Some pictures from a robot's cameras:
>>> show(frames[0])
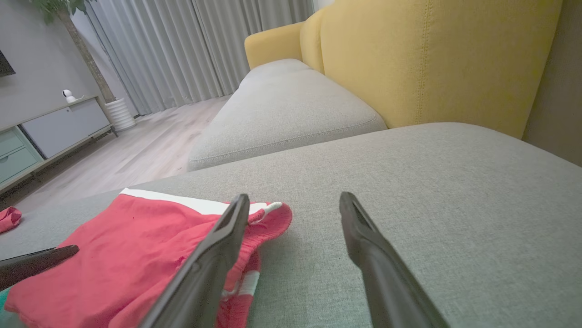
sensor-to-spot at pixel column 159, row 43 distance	314.8 centimeters
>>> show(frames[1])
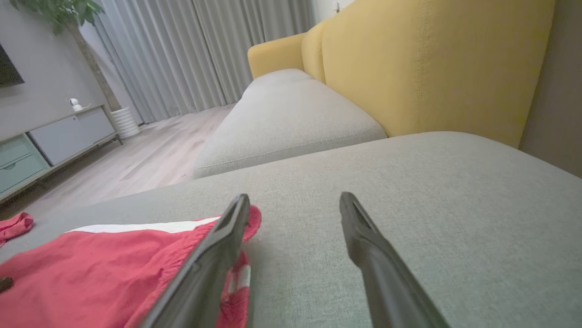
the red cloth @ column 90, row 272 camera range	21.7 centimeters
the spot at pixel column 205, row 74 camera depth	341.0 centimeters
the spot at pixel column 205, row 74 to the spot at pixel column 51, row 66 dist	176.2 centimeters
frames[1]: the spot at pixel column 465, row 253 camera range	18.4 centimeters
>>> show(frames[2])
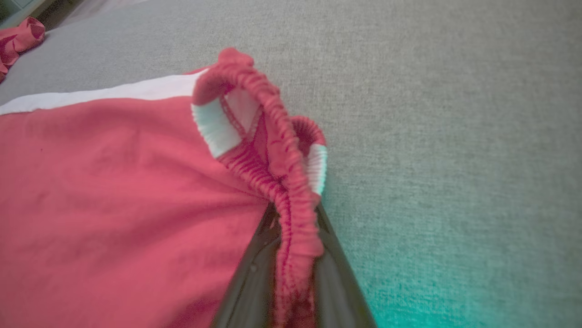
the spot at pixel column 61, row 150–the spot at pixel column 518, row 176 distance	24.4 centimeters
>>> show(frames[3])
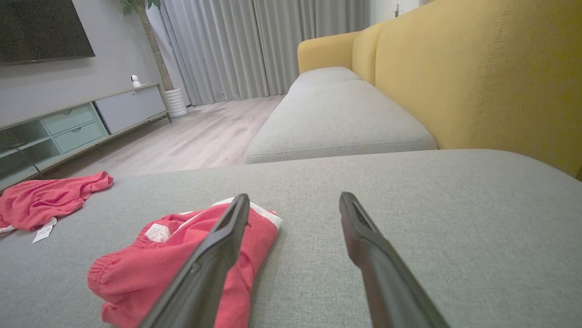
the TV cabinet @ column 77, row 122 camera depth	180.9 centimeters
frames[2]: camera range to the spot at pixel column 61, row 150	13.5 centimeters
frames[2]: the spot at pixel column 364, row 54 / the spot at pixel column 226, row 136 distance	10.0 centimeters
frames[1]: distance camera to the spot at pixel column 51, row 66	227.3 centimeters
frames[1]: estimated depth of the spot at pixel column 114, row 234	26.5 centimeters
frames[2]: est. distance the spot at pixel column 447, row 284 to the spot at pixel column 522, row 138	7.4 centimeters
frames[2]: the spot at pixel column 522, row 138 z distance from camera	9.5 centimeters
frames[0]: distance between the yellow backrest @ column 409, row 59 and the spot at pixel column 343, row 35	52.9 centimeters
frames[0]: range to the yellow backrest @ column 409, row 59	47.3 centimeters
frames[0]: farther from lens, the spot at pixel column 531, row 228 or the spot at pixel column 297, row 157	The spot at pixel column 297, row 157
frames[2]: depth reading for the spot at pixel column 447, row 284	8.1 centimeters
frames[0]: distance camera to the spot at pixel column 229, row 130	63.9 centimeters
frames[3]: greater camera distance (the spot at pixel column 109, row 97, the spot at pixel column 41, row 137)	The spot at pixel column 109, row 97
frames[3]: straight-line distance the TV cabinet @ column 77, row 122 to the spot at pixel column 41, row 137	28.7 centimeters
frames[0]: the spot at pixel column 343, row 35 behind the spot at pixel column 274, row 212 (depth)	68.6 centimeters
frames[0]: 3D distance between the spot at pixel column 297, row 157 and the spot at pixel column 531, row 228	28.2 centimeters
